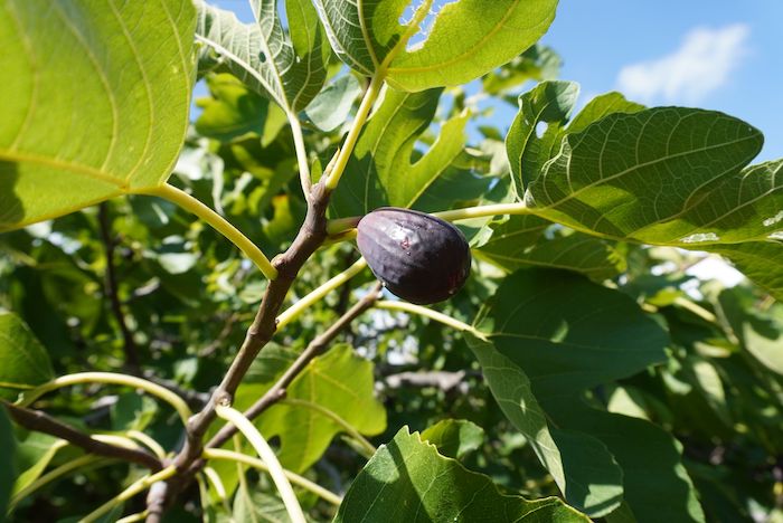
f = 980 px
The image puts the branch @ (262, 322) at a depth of 16.8 inches.
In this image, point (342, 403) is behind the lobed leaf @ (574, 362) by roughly 4.0 inches.
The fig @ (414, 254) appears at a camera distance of 14.9 inches.
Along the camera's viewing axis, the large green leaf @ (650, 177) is 16.4 inches out.
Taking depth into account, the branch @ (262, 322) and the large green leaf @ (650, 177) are 7.0 inches apart.
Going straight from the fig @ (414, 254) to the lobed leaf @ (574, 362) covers 7.4 inches.
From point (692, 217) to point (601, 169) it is 1.8 inches.
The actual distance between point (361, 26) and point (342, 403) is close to 11.8 inches.
